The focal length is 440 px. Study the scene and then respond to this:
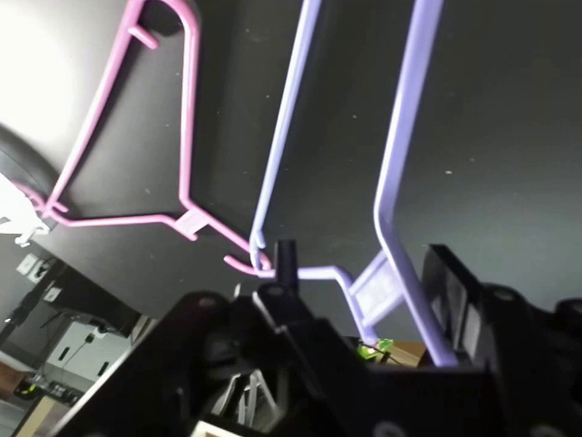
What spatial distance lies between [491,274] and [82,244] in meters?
0.48

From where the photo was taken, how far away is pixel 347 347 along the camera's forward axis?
95 millimetres

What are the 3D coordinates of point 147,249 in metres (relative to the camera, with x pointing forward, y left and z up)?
(0.496, 0.161, -0.035)

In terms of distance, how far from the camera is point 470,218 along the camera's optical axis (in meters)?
0.27

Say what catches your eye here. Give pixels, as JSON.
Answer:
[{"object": "hanger", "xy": [392, 158]}]

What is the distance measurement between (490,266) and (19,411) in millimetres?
3804

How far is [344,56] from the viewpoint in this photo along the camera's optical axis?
0.689 ft

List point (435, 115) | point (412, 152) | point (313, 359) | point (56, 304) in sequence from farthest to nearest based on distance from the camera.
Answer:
1. point (56, 304)
2. point (412, 152)
3. point (435, 115)
4. point (313, 359)

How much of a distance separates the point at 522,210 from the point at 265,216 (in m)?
0.18

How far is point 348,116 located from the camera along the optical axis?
0.785 ft

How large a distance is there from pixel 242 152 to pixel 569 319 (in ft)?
0.71

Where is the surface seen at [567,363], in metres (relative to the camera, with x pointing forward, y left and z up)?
(0.117, -0.072, -0.038)

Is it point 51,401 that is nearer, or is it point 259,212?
point 259,212

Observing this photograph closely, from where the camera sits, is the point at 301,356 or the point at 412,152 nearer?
the point at 301,356

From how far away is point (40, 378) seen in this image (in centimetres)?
273.6

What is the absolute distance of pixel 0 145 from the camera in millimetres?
418

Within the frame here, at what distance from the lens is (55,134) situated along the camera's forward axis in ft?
1.19

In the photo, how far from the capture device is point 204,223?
385mm
